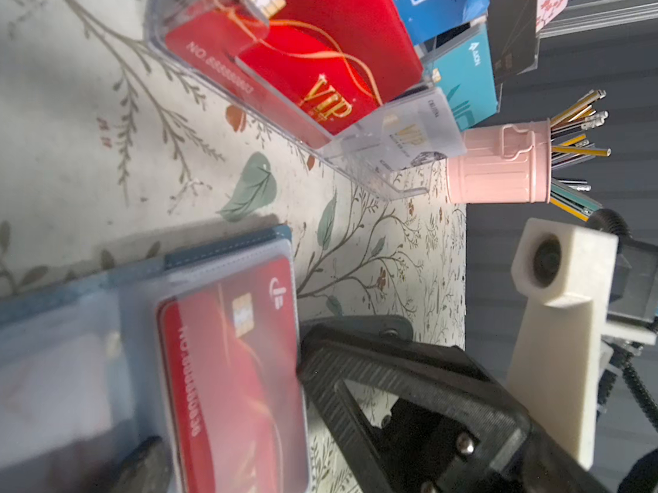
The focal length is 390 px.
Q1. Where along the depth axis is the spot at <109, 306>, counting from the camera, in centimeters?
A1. Close to 9.0 cm.

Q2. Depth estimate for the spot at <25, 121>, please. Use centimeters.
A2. Its depth is about 8.0 cm.

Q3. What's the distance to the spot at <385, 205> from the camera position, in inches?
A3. The depth is 11.0 in.

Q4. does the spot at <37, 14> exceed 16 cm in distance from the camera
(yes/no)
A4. No

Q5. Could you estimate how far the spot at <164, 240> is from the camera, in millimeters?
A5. 112 mm, roughly.

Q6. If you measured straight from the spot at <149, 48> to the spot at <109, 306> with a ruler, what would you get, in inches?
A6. The distance is about 2.5 in.

